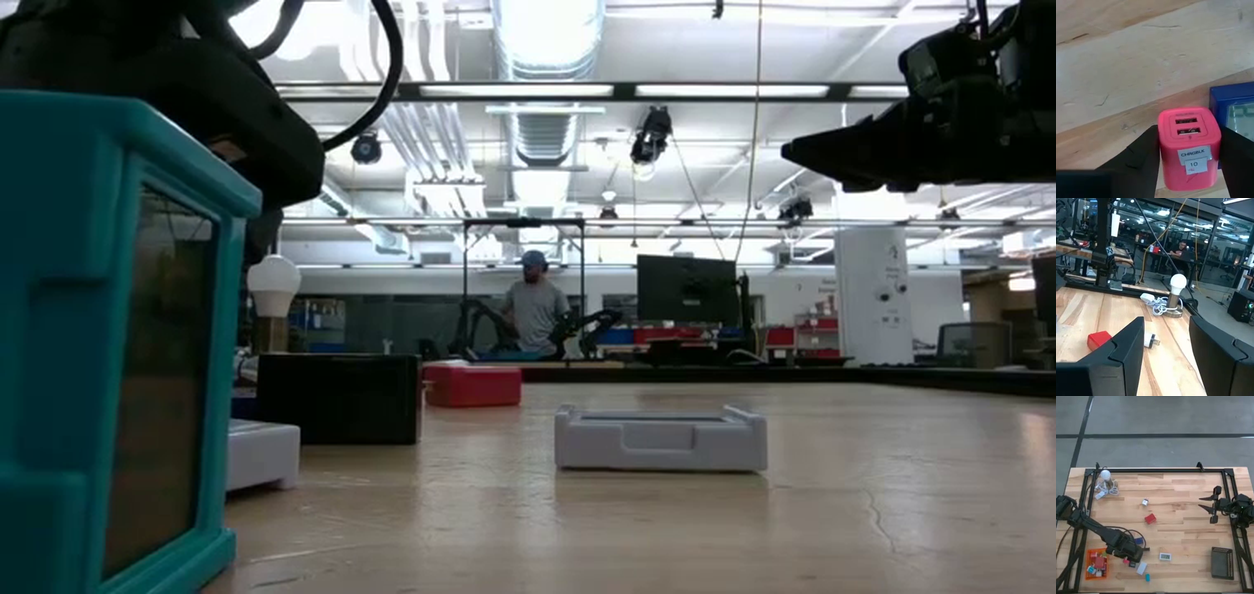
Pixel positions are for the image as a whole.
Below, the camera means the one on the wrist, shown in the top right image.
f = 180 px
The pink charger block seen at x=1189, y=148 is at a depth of 0.079 m.
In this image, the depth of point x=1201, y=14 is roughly 0.076 m.
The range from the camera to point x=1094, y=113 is 0.102 m.
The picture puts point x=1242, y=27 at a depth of 0.080 m.
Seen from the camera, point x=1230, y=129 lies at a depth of 0.094 m.
